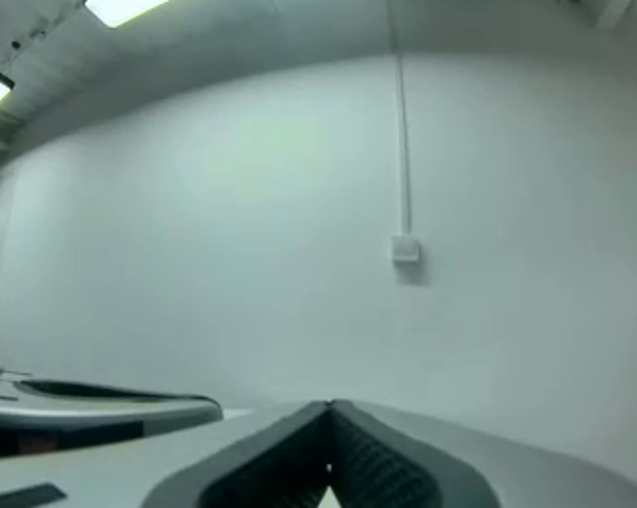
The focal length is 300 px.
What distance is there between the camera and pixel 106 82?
5.280 feet

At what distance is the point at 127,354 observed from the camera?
1.225 metres

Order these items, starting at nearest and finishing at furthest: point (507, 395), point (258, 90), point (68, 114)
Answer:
point (507, 395), point (258, 90), point (68, 114)

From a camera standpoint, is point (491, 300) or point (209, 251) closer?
point (491, 300)

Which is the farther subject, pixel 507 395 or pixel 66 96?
pixel 66 96

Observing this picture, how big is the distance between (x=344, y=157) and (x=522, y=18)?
3.509 ft

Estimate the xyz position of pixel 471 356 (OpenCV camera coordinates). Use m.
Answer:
(0.484, 0.327, 0.867)

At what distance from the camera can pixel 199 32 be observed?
1.400 m

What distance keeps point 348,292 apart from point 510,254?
1.826ft

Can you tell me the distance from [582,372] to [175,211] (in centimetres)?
167.6

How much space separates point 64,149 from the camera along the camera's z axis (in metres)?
1.623

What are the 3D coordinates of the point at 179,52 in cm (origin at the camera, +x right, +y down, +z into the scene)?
(-79.8, -114.1, 144.5)

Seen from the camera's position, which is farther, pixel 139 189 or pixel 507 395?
pixel 139 189

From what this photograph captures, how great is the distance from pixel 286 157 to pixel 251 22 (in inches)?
35.06

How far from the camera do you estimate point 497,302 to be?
0.870 metres

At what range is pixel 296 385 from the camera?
0.999m

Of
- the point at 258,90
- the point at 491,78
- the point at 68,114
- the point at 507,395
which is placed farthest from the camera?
the point at 68,114

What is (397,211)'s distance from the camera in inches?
39.25

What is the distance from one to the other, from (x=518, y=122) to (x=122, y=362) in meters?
1.948

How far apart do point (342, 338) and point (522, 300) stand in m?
0.608

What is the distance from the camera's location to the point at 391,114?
3.465 feet

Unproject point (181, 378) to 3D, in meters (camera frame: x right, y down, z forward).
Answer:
(-0.561, 0.506, 1.129)

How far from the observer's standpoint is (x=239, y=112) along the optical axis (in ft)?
4.088
